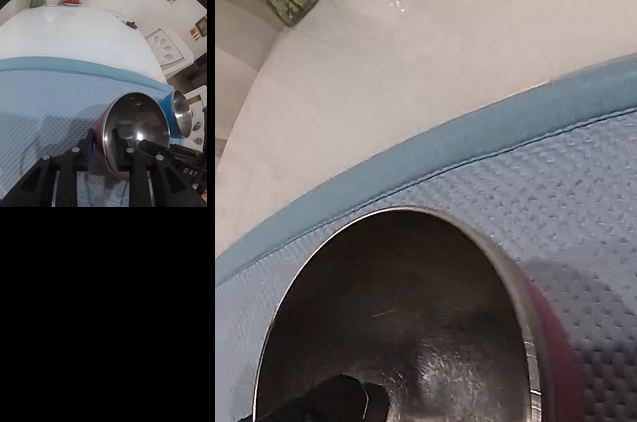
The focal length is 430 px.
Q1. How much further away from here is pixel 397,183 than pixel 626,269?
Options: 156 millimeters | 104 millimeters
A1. 104 millimeters

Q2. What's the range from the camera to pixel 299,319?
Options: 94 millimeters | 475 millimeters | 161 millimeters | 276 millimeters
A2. 161 millimeters

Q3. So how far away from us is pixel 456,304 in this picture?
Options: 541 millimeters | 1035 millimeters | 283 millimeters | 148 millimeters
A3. 148 millimeters

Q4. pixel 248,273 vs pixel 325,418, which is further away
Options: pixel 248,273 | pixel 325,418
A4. pixel 248,273

